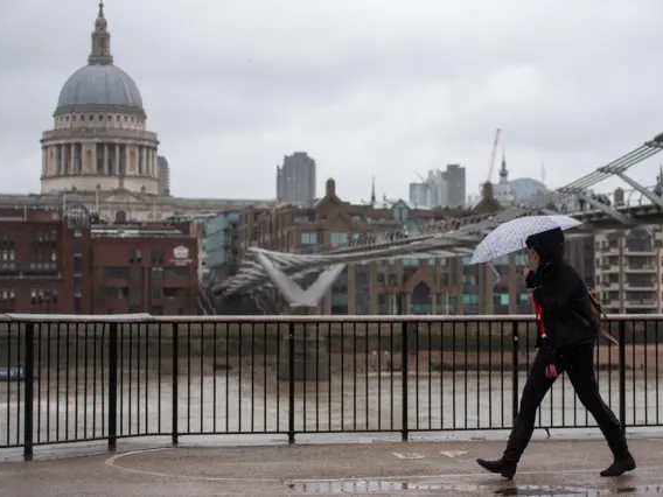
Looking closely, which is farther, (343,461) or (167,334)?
(167,334)

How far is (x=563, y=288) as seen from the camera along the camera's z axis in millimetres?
9578

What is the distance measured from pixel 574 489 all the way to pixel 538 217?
1.80m

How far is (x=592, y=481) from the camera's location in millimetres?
9716

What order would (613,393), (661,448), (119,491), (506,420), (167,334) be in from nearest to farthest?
(119,491)
(661,448)
(506,420)
(613,393)
(167,334)

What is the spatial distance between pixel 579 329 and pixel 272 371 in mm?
58008

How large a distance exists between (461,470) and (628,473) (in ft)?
3.75

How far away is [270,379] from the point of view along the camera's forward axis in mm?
60063

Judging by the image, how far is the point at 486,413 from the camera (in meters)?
38.9

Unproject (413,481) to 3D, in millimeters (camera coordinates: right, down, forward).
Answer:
(546, 1544, 9737)

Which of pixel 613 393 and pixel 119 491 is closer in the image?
pixel 119 491

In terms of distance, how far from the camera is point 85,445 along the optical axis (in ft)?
40.3

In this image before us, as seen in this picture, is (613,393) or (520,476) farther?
(613,393)

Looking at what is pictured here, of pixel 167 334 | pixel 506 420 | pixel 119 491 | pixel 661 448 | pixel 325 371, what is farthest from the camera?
pixel 167 334

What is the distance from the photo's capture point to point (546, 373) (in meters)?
9.70

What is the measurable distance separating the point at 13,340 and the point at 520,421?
186ft

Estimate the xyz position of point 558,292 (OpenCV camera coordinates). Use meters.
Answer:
(1.48, 0.29, 9.59)

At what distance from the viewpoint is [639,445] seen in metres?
11.6

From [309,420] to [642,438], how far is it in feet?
73.7

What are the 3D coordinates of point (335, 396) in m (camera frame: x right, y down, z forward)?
(0.13, 4.83, 48.03)

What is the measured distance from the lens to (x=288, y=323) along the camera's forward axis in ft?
40.6

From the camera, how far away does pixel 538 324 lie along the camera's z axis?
982 centimetres

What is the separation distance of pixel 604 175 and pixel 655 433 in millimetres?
63938
